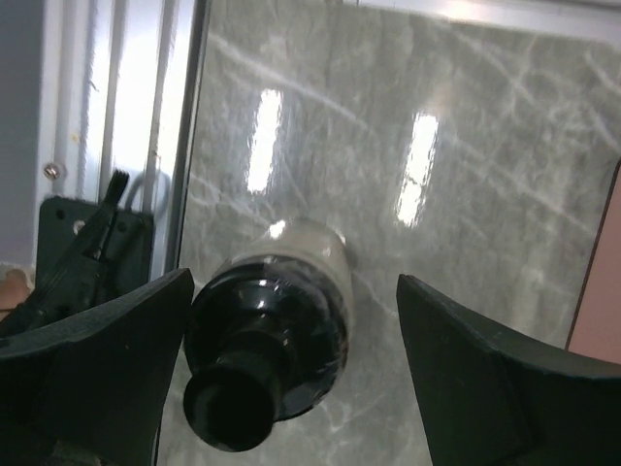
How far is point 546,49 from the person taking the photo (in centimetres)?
20.5

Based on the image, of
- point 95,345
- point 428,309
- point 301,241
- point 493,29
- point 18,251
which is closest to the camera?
point 95,345

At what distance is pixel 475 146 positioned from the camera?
21.6 centimetres

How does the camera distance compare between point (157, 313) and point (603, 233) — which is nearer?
point (157, 313)

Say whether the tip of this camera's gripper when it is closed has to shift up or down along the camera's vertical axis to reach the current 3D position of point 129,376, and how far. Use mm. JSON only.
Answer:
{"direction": "down", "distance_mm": 19}

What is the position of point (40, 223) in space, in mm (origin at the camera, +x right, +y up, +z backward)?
(-171, 7, -238)

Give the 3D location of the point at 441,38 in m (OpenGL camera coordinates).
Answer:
(0.073, 0.109, -0.209)

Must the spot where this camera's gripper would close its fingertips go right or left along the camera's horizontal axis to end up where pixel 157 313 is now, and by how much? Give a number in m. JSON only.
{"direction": "left", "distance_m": 0.041}

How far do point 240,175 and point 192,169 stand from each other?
0.098 feet

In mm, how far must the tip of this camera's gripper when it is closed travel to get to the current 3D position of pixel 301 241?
20

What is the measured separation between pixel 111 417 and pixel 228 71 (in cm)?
19.2

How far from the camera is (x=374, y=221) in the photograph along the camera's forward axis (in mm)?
228

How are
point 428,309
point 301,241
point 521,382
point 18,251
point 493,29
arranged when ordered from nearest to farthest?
point 521,382
point 428,309
point 301,241
point 493,29
point 18,251

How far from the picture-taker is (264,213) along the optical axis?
0.23 m

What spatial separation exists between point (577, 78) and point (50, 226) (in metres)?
0.32

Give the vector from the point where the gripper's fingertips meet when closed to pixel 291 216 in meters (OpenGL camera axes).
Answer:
(-0.005, 0.029, -0.082)

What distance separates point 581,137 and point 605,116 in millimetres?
16

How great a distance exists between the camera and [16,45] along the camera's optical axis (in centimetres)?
22.6

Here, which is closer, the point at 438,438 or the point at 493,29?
the point at 438,438

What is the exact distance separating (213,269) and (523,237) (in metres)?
0.19

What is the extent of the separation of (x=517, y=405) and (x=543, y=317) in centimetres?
19.7

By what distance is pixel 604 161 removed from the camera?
0.21 metres

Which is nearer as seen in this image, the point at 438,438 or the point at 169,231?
the point at 438,438

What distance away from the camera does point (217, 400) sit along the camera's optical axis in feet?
0.30

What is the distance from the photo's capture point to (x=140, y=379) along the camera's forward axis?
106 millimetres

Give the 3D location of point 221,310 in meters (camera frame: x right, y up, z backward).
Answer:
(-0.028, -0.024, -0.121)

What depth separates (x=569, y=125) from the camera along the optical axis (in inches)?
8.26
